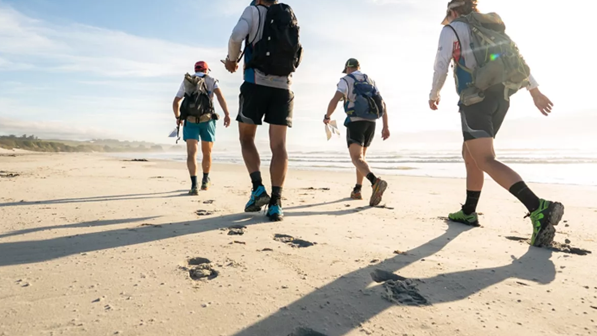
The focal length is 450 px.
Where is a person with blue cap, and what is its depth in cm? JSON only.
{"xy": [265, 92], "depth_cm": 323.8}
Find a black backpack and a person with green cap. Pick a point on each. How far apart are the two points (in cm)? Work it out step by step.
Black backpack: pixel (277, 43), depth: about 314.6 cm
Person with green cap: pixel (488, 106), depth: about 297.9 cm
Difference across the image: about 146.4 cm
Depth difference = 314.6 - 297.9 = 16.7 cm
Total distance = sqrt(difference across the image^2 + depth difference^2) = sqrt(146.4^2 + 16.7^2) = 147.3 cm
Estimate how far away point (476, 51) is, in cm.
300.7
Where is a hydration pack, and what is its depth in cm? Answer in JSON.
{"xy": [491, 58], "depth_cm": 294.1}
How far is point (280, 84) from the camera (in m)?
3.247
